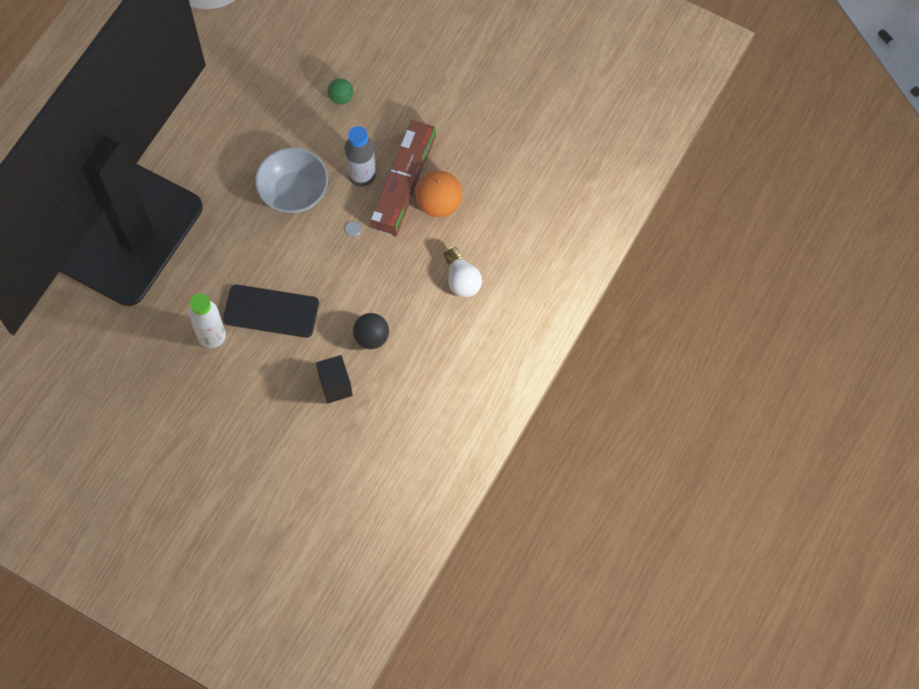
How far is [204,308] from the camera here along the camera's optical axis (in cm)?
236.0

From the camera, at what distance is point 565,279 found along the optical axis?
2.525 m

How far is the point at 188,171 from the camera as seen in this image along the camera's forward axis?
8.500 ft

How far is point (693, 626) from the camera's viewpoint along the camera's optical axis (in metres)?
2.932

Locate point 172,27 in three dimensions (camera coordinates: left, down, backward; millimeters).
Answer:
(422, -466, -2334)

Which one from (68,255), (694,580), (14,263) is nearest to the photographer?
(14,263)

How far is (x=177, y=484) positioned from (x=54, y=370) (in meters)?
0.274

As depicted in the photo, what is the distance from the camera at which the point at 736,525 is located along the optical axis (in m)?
3.004

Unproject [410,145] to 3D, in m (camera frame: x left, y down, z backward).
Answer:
(0.080, -0.322, -2.569)

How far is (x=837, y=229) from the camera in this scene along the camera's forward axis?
10.621 ft

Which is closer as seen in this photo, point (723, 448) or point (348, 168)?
point (348, 168)

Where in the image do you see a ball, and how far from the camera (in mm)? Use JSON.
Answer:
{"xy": [340, 91], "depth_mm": 2603}

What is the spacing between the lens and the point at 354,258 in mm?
2536

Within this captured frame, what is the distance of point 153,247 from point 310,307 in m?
0.273

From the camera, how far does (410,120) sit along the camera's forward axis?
2.587 m

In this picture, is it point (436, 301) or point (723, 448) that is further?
point (723, 448)

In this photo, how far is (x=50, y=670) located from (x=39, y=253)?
95.6cm

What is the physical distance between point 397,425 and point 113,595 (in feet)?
1.614

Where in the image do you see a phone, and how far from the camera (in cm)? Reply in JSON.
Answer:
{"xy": [271, 311], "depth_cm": 249.1}
